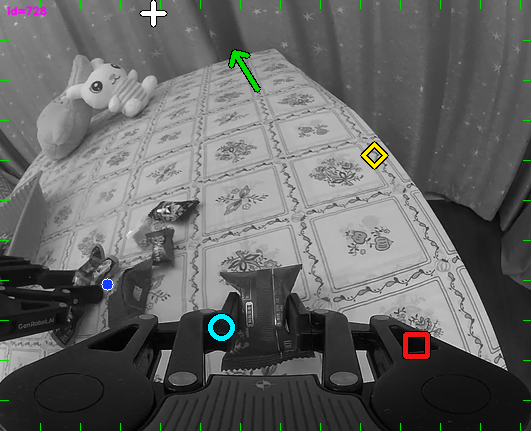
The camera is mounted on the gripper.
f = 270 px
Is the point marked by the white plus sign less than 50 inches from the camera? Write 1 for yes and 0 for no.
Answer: 1
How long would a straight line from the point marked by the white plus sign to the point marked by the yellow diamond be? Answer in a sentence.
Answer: The real-world distance between the point marked by the white plus sign and the point marked by the yellow diamond is approximately 29.3 inches.
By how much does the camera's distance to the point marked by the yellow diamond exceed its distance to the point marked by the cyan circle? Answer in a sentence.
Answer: Depth-wise, the point marked by the yellow diamond exceeds the point marked by the cyan circle by 7.5 inches.
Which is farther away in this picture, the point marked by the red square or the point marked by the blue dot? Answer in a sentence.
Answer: Checking the point marked by the red square against the point marked by the blue dot, the farther from the camera turns out to be the point marked by the blue dot.
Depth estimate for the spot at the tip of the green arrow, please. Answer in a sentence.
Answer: From where the picture was taken, the spot at the tip of the green arrow is about 27.2 inches away.
